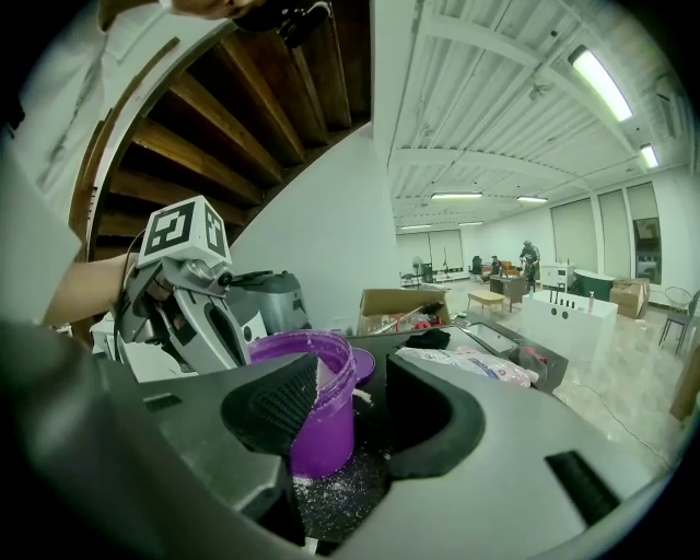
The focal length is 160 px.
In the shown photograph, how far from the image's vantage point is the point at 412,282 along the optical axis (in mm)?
4197

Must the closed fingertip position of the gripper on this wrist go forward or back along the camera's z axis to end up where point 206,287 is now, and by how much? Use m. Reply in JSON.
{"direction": "forward", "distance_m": 0.038}

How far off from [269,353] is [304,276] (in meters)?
1.316

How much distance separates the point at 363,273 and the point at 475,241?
4.396 m

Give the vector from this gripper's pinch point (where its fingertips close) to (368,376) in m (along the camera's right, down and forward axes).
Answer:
(0.046, 0.186, 0.242)

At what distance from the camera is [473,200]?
10.788 feet

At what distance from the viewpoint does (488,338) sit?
90.0 centimetres

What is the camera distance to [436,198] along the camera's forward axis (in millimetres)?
3040

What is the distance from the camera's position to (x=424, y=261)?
429.4 cm

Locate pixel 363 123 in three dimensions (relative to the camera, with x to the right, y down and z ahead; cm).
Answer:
(12.2, -147.8, 128.1)

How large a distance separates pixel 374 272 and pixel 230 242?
1.490 m

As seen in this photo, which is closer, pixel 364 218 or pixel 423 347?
pixel 423 347

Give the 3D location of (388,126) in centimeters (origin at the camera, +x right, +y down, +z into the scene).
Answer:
(35.7, -140.5, 124.1)

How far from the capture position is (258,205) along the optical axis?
55.20 inches

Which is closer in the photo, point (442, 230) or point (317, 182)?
point (317, 182)

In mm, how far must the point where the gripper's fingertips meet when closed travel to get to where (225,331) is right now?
140

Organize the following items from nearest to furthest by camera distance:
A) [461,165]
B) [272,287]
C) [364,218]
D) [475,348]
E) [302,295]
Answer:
[475,348], [272,287], [302,295], [364,218], [461,165]

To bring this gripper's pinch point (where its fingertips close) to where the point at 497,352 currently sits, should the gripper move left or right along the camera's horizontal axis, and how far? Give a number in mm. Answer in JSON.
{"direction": "right", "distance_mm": 393}

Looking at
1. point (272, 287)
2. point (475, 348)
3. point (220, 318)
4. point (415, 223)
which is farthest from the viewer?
point (415, 223)

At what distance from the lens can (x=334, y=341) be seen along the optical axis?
242 millimetres

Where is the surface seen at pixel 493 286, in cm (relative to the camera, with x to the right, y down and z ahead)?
(341.9, 28.4, 324.4)

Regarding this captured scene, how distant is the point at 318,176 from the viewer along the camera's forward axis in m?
1.392

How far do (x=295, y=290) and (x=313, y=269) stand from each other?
1.149 ft

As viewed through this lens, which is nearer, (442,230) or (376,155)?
(376,155)

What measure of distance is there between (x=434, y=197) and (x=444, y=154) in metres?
1.122

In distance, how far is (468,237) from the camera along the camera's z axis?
409.1 centimetres

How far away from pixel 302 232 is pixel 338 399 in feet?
4.870
